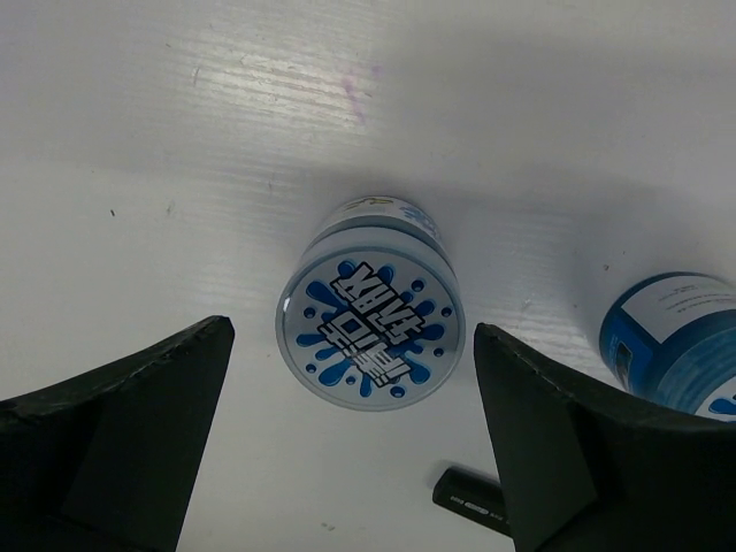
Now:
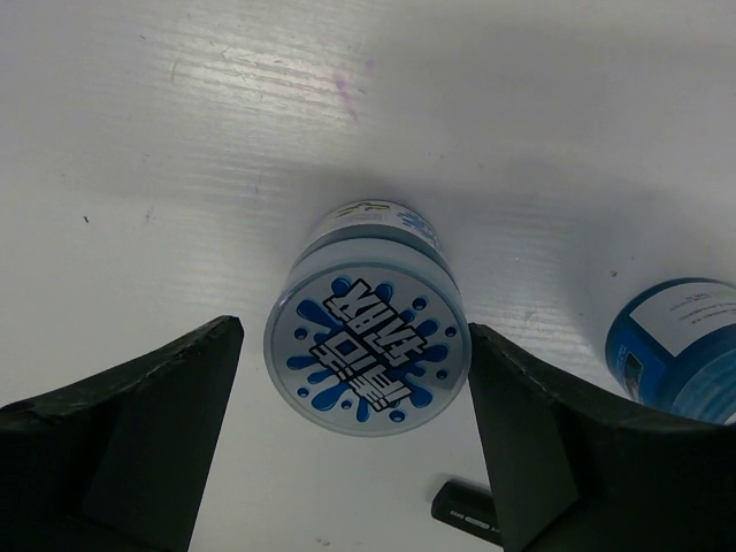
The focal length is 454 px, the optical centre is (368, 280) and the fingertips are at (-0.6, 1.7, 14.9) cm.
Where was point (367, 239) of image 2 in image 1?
[371, 228]
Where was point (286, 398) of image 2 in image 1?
[296, 373]
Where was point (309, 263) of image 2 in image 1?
[318, 249]
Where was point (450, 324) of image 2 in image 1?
[446, 305]
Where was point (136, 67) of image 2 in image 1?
[161, 72]
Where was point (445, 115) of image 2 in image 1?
[446, 118]
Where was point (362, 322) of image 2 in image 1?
[366, 302]
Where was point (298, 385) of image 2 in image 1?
[306, 361]
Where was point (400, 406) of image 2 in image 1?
[400, 382]
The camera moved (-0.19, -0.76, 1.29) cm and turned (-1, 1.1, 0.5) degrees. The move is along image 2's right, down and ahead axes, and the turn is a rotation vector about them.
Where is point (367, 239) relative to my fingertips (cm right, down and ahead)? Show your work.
Same point in image 1: (371, 228)
Lens distortion: small
With the camera's turn undone = (371, 228) rotated by (1, -1.1, -0.5) degrees = (362, 220)
Parallax in y = 220 - 239 = -19 px
Pixels from centre = 220 - 280 = -60 px
Depth = (focal length × move down - pixels from centre × move ahead) / parallax = (454 × (-0.76) - (-60) × 1.29) / (-19) = (-345.04 - (-77.4)) / (-19) = -267.64 / (-19) = 14.1 cm
Right of the camera = (x - centre x) × depth / focal length = (367 - 368) × 14.1 / 454 = 0.0 cm
Down from the camera = (y - centre y) × depth / focal length = (239 - 280) × 14.1 / 454 = -1.3 cm
From the fingertips = (right, down, depth) - fingertips = (0.0, -1.3, 14.1) - (-0.6, 1.7, 14.9) = (0.6, -3.0, -0.8) cm
Between the fingers? no
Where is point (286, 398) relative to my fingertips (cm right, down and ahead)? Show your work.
Same point in image 1: (296, 373)
Lens distortion: small
With the camera's turn undone = (296, 373) rotated by (1, -1.1, -0.5) degrees = (288, 366)
Parallax in y = 366 - 398 = -32 px
Pixels from centre = 366 - 280 = 86 px
Depth = (focal length × move down - pixels from centre × move ahead) / parallax = (454 × (-0.76) - 86 × 1.29) / (-32) = (-345.04 - 110.94) / (-32) = -455.98 / (-32) = 14.2 cm
Right of the camera = (x - centre x) × depth / focal length = (286 - 368) × 14.2 / 454 = -2.6 cm
Down from the camera = (y - centre y) × depth / focal length = (398 - 280) × 14.2 / 454 = 3.7 cm
From the fingertips = (right, down, depth) - fingertips = (-2.6, 3.7, 14.2) - (-0.6, 1.7, 14.9) = (-2.0, 2.0, -0.7) cm
Between the fingers? yes
